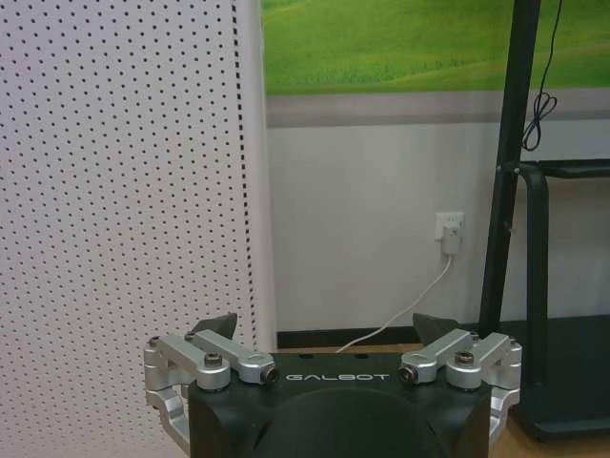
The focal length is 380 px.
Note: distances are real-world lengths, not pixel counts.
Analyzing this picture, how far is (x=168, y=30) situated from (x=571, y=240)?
4.042 ft

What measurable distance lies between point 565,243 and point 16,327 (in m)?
1.39

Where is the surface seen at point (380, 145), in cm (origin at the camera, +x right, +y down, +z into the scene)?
(20.9, -25.0, 104.8)

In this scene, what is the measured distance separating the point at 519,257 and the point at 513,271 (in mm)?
49

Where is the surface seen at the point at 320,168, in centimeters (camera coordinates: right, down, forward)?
(4.2, -18.7, 105.9)

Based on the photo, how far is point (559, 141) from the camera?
3.494 feet

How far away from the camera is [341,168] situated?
41.78 inches

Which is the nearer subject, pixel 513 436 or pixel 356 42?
pixel 513 436

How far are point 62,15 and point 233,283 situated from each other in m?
0.43

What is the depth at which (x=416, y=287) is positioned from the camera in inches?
46.11

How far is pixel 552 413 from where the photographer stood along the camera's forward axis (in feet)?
2.61

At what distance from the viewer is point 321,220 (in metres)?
1.10

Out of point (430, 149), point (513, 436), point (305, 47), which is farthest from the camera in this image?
point (430, 149)

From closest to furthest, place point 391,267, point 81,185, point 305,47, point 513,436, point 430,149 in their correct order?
point 81,185 < point 513,436 < point 305,47 < point 430,149 < point 391,267

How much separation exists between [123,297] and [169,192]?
0.611ft

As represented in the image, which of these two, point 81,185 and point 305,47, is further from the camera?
point 305,47

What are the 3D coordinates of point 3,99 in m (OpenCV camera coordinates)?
(-0.412, -0.184, 0.506)

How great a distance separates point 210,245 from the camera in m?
0.57

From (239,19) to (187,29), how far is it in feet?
0.23

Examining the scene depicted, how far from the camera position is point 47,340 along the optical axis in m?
0.60

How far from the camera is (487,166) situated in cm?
107.6

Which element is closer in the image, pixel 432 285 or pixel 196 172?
pixel 196 172

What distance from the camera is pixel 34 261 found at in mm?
566
